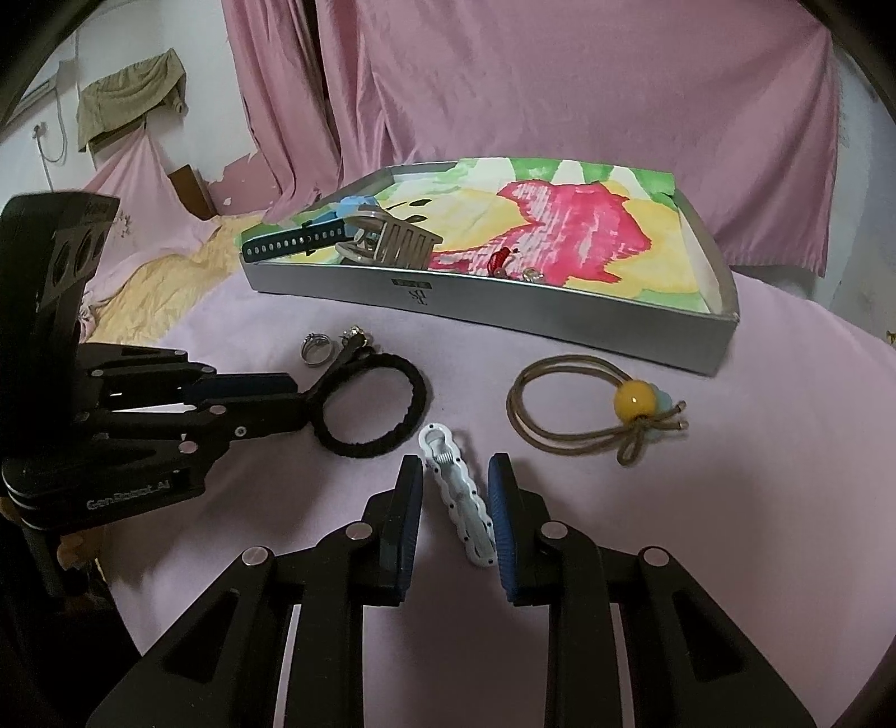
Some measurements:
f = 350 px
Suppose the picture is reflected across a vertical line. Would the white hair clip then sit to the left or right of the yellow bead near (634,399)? Right.
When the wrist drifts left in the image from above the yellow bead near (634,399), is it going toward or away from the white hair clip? Toward.
